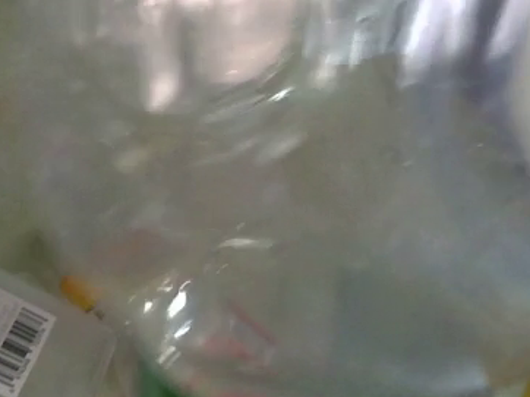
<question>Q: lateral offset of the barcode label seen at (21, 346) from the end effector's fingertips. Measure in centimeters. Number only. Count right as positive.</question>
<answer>-7.8</answer>
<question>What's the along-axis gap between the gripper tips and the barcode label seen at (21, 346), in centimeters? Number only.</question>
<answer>8.0</answer>
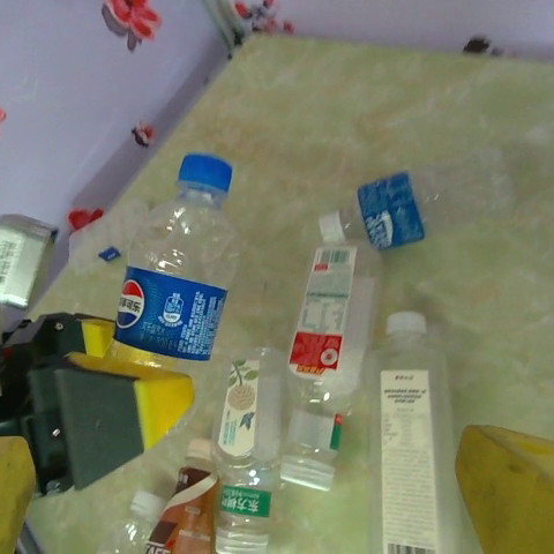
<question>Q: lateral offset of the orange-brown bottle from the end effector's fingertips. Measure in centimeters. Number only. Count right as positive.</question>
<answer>-4.3</answer>
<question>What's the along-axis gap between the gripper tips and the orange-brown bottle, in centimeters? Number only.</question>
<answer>17.0</answer>
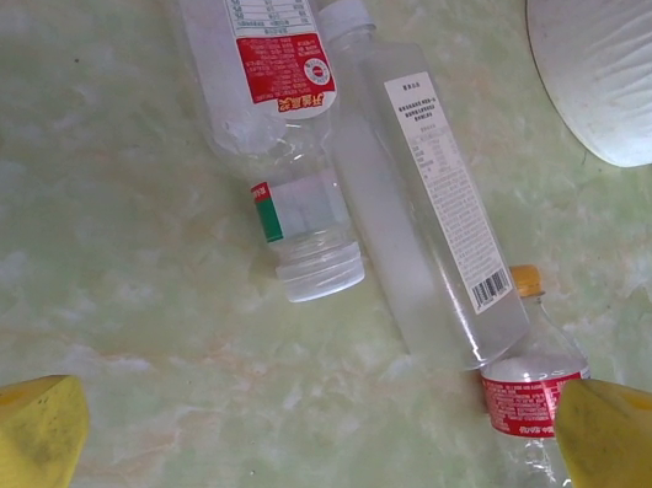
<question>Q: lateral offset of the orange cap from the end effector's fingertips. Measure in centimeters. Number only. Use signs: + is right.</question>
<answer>12.4</answer>
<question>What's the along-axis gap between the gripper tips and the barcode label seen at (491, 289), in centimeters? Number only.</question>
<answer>13.4</answer>
